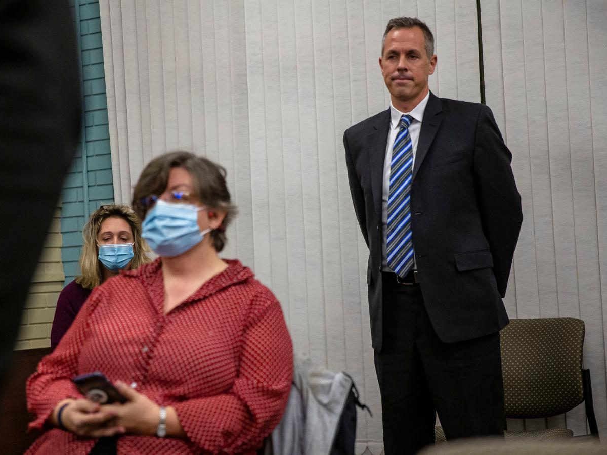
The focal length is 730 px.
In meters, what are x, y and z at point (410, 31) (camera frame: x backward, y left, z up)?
(-2.96, -0.43, 0.80)

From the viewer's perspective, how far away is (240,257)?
15.0ft

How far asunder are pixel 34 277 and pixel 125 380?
5.20ft

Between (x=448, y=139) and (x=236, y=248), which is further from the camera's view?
(x=236, y=248)

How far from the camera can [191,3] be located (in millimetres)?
4683

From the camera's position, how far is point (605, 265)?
12.7 ft

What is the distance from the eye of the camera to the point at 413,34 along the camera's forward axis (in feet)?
9.71

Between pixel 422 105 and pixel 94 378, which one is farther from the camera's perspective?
pixel 422 105

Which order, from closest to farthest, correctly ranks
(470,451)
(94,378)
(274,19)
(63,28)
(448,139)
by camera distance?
(63,28)
(470,451)
(94,378)
(448,139)
(274,19)

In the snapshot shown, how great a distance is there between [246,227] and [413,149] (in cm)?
187

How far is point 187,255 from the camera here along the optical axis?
211 centimetres

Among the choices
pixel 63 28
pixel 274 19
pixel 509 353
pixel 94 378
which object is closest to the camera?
pixel 63 28

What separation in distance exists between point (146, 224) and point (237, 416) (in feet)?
1.96

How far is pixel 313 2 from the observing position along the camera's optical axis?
4.39 m

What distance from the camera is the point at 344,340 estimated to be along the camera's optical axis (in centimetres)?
431

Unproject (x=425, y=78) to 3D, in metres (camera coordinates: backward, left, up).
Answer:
(-2.96, -0.49, 0.60)

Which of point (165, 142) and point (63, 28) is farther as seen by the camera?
point (165, 142)

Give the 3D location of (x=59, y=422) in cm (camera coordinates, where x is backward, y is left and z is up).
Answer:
(-188, 63, -50)

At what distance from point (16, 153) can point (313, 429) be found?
1564 millimetres

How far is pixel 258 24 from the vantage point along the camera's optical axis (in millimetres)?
4531

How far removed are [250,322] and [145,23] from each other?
131 inches

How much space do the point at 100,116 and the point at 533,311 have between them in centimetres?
307

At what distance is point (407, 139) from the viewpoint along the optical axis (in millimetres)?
2897
